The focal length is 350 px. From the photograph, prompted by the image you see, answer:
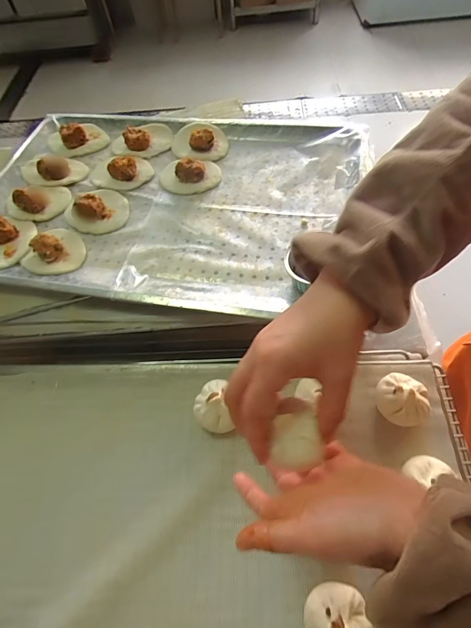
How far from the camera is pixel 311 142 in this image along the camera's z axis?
22.79 inches

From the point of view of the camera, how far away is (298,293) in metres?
0.433

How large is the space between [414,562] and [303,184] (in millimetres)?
489

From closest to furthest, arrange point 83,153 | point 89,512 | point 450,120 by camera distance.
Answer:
point 450,120 → point 89,512 → point 83,153

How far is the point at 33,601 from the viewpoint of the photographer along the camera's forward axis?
0.322 meters

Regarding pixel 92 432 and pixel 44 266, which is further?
pixel 44 266

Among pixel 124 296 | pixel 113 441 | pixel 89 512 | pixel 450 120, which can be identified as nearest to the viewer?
pixel 450 120

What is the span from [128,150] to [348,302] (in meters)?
0.486

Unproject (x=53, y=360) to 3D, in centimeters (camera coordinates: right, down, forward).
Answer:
(-26.6, 6.8, 51.1)

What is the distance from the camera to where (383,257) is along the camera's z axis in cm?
23.0

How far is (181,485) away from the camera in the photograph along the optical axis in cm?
36.6

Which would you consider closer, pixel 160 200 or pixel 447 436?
pixel 447 436

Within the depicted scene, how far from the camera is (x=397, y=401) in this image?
1.217ft

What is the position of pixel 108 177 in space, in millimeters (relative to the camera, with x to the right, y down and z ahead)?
(-198, -213, 546)

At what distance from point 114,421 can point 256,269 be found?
0.835 ft

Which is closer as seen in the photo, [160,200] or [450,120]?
[450,120]

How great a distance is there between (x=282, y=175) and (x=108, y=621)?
580 millimetres

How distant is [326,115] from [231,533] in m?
2.161

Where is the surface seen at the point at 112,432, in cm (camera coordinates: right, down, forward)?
(-13.9, 13.3, 39.7)

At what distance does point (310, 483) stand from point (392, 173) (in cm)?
23.9

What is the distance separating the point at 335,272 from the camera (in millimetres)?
238

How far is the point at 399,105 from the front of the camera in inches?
79.16

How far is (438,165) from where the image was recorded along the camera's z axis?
24.2cm
